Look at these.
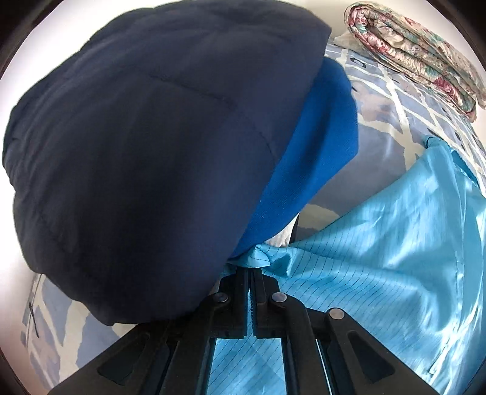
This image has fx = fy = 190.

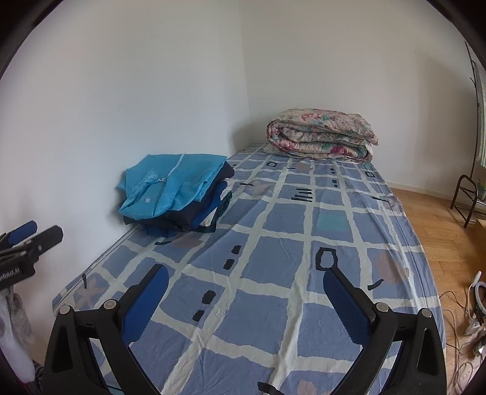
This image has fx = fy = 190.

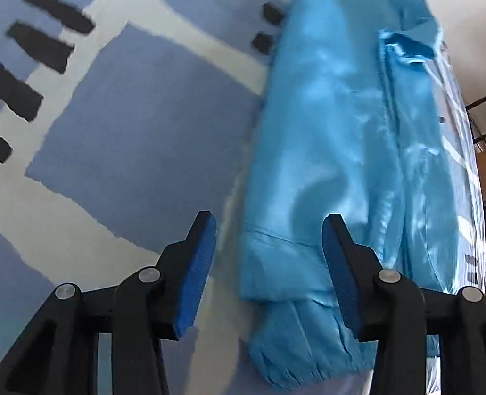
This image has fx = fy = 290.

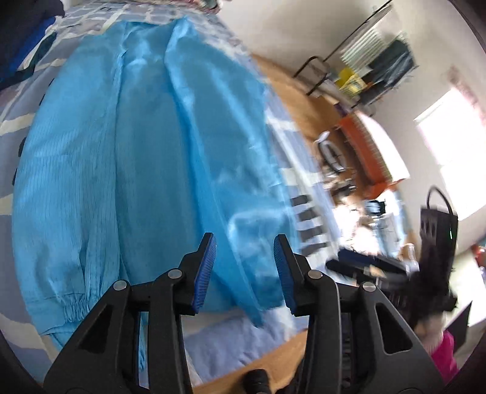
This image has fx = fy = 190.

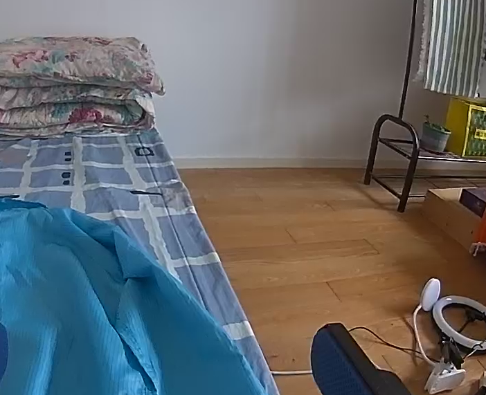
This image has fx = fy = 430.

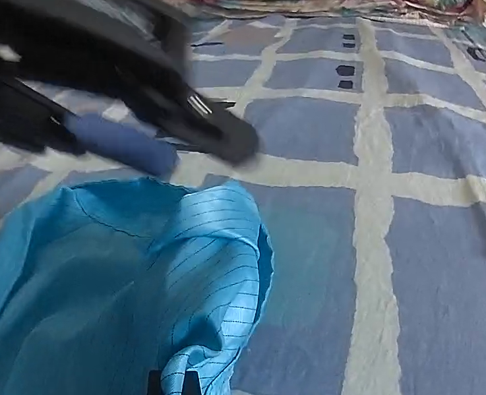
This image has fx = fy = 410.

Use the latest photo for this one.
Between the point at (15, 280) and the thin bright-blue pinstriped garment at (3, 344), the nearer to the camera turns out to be the thin bright-blue pinstriped garment at (3, 344).
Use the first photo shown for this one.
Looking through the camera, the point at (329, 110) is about 0.081 m away.
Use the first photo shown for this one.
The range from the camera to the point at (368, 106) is 0.235 m.
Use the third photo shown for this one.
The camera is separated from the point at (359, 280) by 0.079 m.
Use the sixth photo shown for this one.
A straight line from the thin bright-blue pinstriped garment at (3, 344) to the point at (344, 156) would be 0.279 m long.
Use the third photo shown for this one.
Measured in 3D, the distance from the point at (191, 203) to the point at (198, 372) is 0.098 m.
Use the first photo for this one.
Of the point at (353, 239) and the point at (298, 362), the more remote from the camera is the point at (353, 239).
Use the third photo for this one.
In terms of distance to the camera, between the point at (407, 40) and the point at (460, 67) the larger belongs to the point at (460, 67).
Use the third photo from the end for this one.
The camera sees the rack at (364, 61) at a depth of 1.253 m.
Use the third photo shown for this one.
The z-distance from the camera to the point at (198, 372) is 0.140 m.
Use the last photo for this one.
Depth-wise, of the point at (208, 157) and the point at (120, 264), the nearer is the point at (120, 264).
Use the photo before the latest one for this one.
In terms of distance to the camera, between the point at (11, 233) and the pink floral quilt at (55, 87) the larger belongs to the pink floral quilt at (55, 87).
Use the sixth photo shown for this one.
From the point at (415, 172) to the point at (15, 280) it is 0.296 m.
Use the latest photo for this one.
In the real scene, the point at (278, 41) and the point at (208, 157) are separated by 0.362 m, point to point.
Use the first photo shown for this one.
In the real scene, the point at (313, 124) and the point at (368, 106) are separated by 0.272 m, point to point.
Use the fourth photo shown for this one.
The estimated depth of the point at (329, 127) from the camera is 1.480 m.
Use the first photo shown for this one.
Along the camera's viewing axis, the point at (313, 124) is 0.082 m out.
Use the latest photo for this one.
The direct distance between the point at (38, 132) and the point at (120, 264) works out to 0.101 m.
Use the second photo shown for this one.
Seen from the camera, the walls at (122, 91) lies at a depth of 0.466 m.
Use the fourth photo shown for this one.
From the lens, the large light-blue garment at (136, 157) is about 0.224 m away.
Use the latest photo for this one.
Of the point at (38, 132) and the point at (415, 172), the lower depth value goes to the point at (38, 132).
